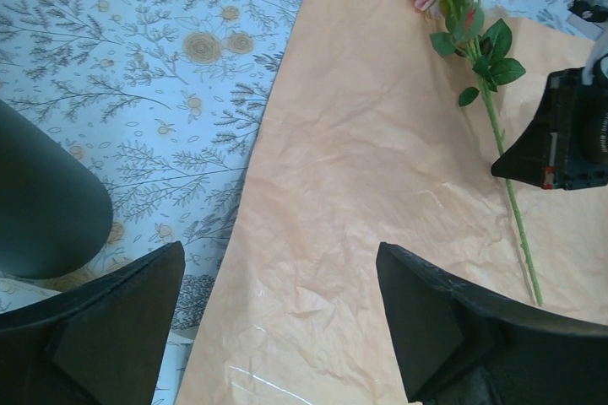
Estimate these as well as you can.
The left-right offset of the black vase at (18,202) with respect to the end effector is 5.3 inches left.
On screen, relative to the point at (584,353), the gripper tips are higher.
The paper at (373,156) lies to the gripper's right.
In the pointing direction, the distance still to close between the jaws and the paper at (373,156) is 8.0 inches.
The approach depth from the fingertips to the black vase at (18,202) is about 1.5 inches.
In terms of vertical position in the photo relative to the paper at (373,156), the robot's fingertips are further down.
